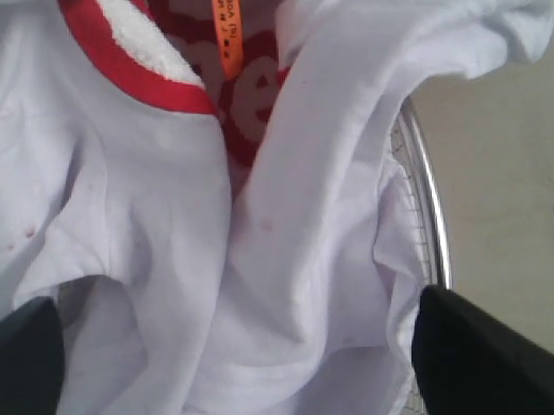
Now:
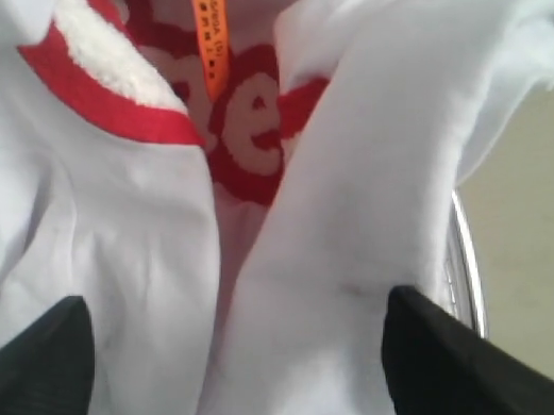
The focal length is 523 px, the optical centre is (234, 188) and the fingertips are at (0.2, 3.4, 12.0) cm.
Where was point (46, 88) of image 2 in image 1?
[91, 64]
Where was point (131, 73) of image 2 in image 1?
[161, 54]
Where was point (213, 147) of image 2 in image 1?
[223, 120]
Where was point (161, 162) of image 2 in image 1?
[184, 128]
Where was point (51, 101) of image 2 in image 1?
[94, 75]
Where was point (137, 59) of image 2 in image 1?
[165, 42]
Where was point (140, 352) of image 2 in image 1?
[164, 287]
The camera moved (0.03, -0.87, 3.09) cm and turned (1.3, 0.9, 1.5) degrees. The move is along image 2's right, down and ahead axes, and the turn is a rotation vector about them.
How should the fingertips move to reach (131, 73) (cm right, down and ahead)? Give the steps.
Same point in image 1: (161, 54)
Lens distortion: small
Corrected for the turn = (161, 54) rotated by (-1.3, -0.9, -1.5) degrees = (150, 68)
Parallax in x = 150 - 131 = 19 px
Pixels from centre = 150 - 234 = -84 px
Depth = (focal length * move right - pixels from centre * move ahead) / parallax = (523 * 0.03 - (-84) * 3.09) / 19 = (15.69 - (-259.56)) / 19 = 275.25 / 19 = 14.5 cm
Right of the camera = (x - centre x) * depth / focal length = (131 - 234) * 14.5 / 523 = -2.9 cm
Down from the camera = (y - centre y) * depth / focal length = (73 - 188) * 14.5 / 523 = -3.2 cm
Offset = (right, down, depth) - fingertips = (-2.9, -3.2, 14.5) - (0.2, 3.4, 12.0) = (-3.1, -6.6, 2.5) cm
Is that point where the fingertips would close? no
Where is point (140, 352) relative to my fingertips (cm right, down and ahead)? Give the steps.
Same point in image 1: (164, 287)
Lens distortion: small
Corrected for the turn = (164, 287) rotated by (-1.3, -0.9, -1.5) degrees = (158, 302)
Parallax in y = 302 - 352 = -50 px
Pixels from centre = 302 - 188 = 114 px
Depth = (focal length * move down - pixels from centre * move ahead) / parallax = (523 * (-0.87) - 114 * 3.09) / (-50) = (-455.01 - 352.26) / (-50) = -807.27 / (-50) = 16.1 cm
Right of the camera = (x - centre x) * depth / focal length = (140 - 234) * 16.1 / 523 = -2.9 cm
Down from the camera = (y - centre y) * depth / focal length = (352 - 188) * 16.1 / 523 = 5.0 cm
Offset = (right, down, depth) - fingertips = (-2.9, 5.0, 16.1) - (0.2, 3.4, 12.0) = (-3.1, 1.6, 4.1) cm
Is that point where the fingertips would close? no
